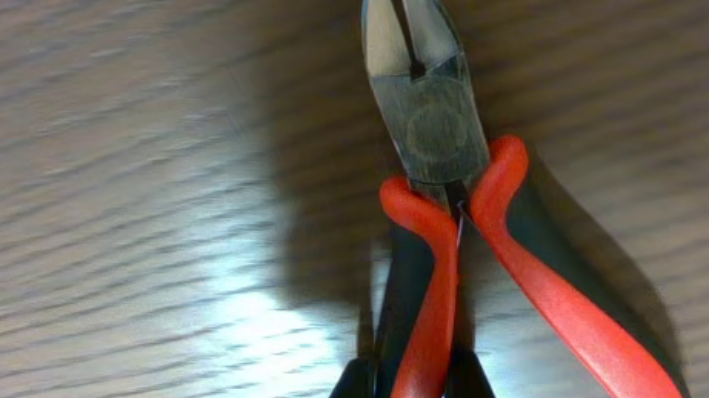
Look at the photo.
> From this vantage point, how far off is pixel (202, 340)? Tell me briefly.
About 3.9 in.
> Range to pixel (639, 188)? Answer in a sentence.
It's roughly 3.1 in from the lens.
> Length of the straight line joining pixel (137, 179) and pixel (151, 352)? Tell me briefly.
~1.5 in
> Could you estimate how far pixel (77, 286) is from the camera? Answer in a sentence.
It's about 3.9 in away.
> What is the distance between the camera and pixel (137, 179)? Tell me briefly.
Close to 3.5 in.
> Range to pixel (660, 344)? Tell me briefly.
Somewhere near 3.5 in.
